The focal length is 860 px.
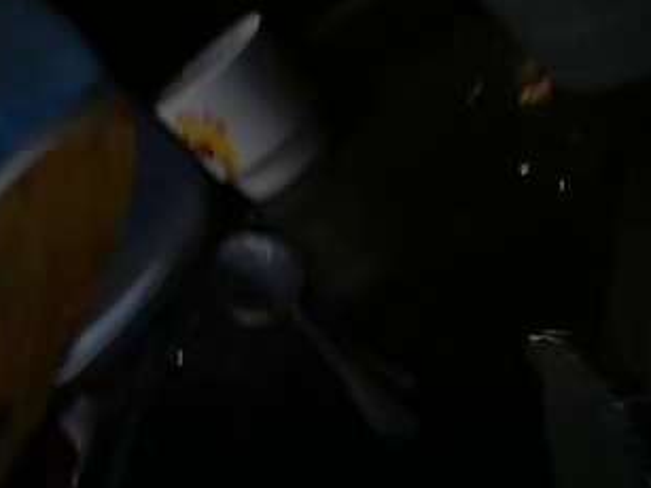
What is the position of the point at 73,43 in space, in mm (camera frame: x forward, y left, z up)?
(549, 164, 132)

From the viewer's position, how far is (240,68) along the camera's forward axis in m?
0.50

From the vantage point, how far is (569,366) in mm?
103

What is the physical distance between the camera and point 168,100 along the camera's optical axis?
0.52 metres

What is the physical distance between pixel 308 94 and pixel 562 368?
1.436 feet

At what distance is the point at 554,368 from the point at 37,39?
485 mm

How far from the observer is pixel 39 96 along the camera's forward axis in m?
0.51

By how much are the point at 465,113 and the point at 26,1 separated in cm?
28.5

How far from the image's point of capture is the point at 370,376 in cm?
31.5

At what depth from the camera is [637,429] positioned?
84mm

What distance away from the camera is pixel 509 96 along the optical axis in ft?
1.37

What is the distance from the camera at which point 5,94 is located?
1.637ft

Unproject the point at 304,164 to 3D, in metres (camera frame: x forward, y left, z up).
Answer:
(0.526, 0.013, 0.051)

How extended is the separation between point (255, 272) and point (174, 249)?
0.12 m

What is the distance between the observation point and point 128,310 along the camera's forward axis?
512 mm

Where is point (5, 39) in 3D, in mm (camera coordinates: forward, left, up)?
(504, 191, 123)
